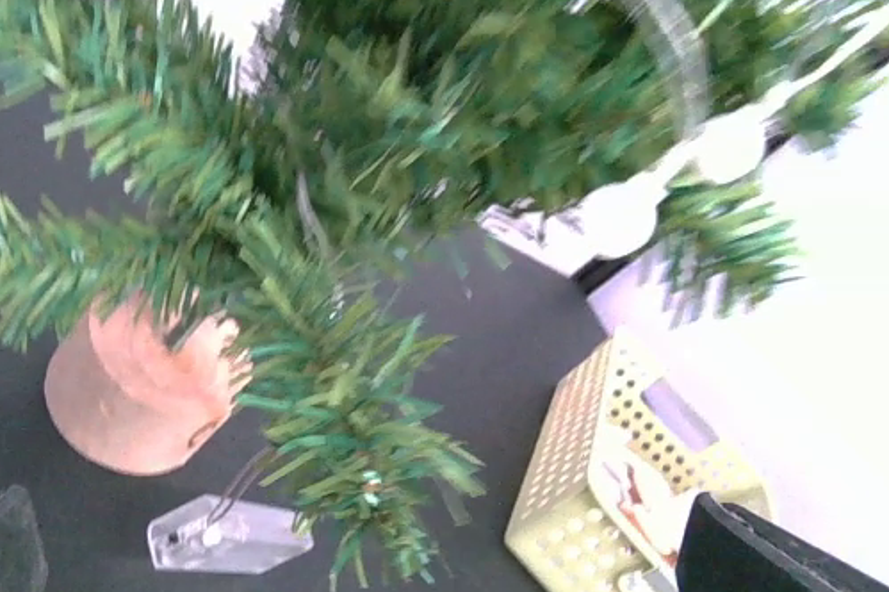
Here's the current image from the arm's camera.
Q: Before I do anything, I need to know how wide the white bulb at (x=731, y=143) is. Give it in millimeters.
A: ~17 mm.
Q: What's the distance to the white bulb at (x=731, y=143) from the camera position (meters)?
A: ~0.162 m.
